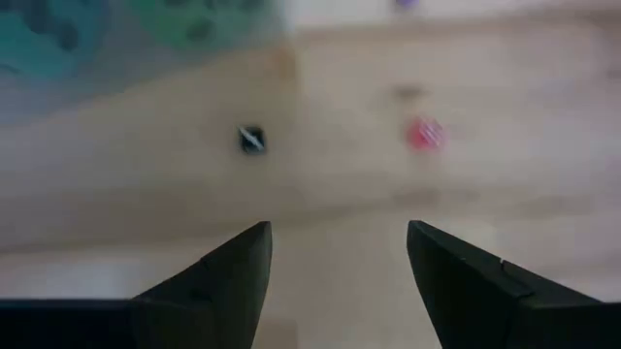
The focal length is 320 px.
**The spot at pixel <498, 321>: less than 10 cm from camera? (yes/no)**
yes

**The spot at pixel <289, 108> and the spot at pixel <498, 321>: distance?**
16.0 cm

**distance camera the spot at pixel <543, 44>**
20.8 cm

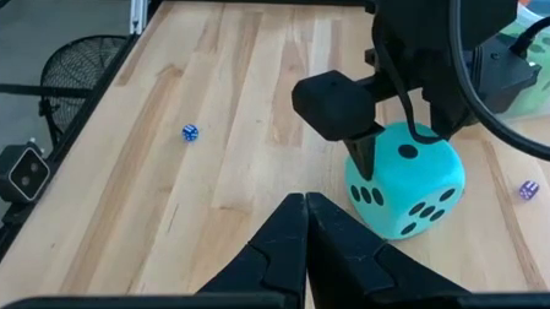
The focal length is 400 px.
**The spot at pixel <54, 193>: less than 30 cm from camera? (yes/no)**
no

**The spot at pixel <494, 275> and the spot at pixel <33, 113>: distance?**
189.8 cm

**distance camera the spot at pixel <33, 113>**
174.6 cm

